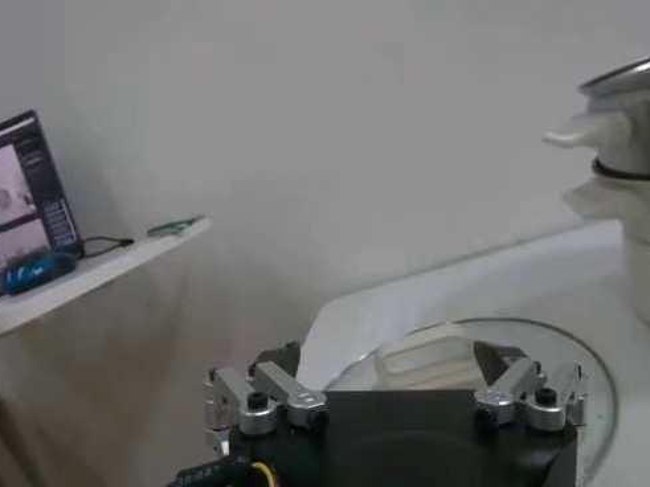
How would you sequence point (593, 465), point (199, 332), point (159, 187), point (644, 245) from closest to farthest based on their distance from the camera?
point (593, 465) < point (644, 245) < point (159, 187) < point (199, 332)

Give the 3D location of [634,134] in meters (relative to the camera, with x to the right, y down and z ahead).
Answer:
(0.218, -0.077, 0.286)

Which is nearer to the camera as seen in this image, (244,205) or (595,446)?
(595,446)

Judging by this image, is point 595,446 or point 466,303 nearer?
point 595,446

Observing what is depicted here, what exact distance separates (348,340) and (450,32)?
0.47 meters

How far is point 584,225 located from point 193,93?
0.67m

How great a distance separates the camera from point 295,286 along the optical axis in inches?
31.41

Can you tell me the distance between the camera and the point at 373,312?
0.64m

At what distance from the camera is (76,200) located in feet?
2.79

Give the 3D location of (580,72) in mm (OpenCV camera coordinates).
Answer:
(368, -247, 592)

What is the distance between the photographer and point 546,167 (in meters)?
0.64

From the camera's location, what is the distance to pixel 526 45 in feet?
1.97

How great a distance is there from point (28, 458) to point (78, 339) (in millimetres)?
386

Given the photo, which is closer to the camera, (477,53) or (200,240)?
(477,53)

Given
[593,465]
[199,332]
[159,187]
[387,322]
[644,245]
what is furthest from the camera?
[199,332]

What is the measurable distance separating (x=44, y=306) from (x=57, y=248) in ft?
1.30

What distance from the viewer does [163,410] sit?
0.95m

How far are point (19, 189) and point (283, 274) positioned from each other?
1.489 feet

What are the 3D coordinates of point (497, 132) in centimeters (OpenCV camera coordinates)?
(26.3, -16.9, 64.3)

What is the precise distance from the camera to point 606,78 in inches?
15.69

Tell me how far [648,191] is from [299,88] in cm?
53.1

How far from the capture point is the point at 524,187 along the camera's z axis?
65.5 cm

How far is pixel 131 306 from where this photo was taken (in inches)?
35.26
